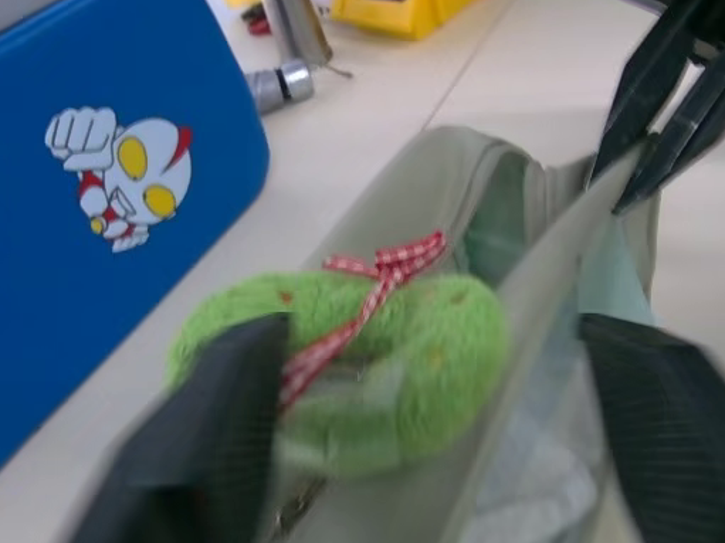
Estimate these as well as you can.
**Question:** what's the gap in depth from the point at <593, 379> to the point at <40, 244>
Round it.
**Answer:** 0.22 m.

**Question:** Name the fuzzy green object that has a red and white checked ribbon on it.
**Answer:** a plush toy

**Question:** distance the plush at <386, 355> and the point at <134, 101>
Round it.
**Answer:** 0.30 m.

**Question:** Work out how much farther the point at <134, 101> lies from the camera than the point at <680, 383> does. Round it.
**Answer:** 0.28 m.

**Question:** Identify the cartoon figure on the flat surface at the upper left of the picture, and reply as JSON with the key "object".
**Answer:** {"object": "Ultraman sticker"}

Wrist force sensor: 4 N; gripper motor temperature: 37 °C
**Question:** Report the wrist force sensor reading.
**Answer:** 4 N

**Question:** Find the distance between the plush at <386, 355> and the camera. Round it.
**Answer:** 0.11 m.

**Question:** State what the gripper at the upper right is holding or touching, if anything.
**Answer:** the edge of a grey fabric pouch

